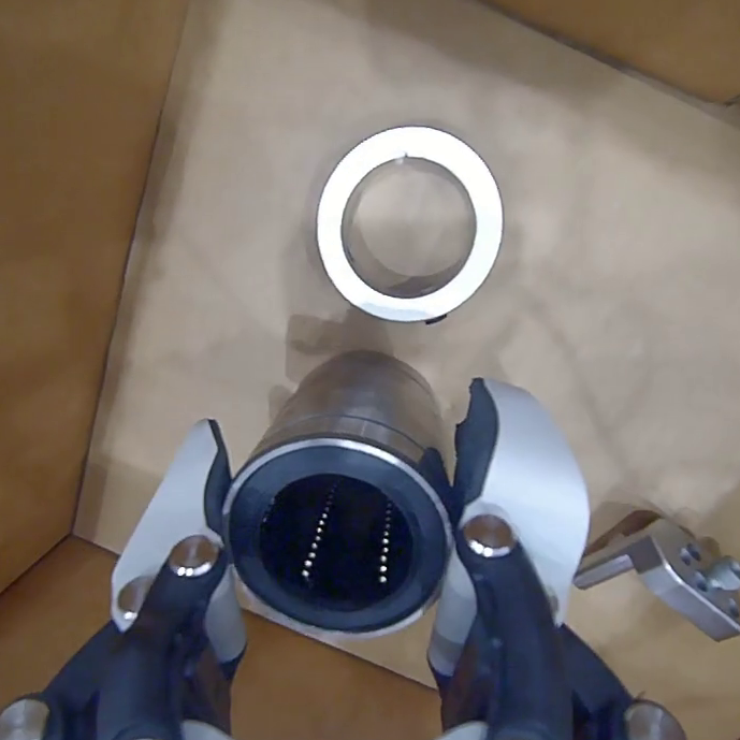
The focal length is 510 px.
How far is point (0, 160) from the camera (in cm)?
9.8
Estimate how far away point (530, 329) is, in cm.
15.1
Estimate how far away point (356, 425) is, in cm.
10.0
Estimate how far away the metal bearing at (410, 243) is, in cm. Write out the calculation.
Real size ≈ 4.9 cm
Endpoints: (410, 126), (410, 320)
Apparent size = 320 − 126 = 194 px
Distance from the camera = focal length × real size / apparent size = 510 × 4.9 / 194 = 12.9 cm
